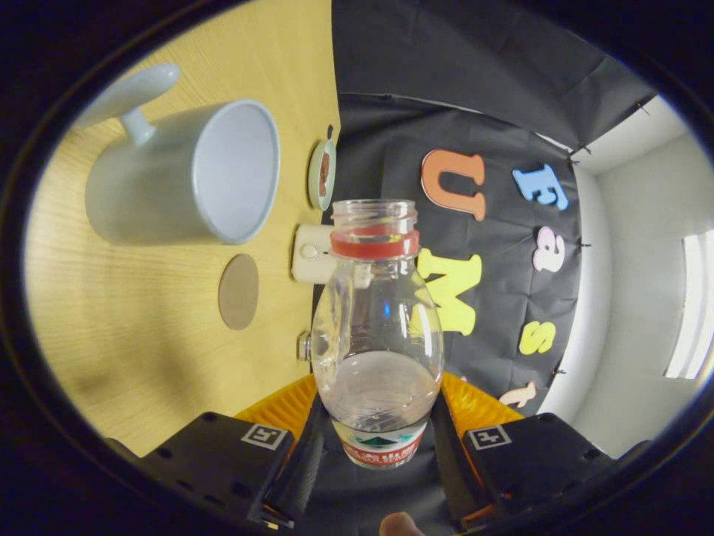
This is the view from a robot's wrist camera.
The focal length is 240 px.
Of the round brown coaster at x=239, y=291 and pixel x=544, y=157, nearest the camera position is the round brown coaster at x=239, y=291.
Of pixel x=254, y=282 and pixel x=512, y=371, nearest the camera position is pixel x=254, y=282.
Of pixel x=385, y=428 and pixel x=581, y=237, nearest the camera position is pixel x=385, y=428.
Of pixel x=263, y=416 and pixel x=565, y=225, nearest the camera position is pixel x=263, y=416.
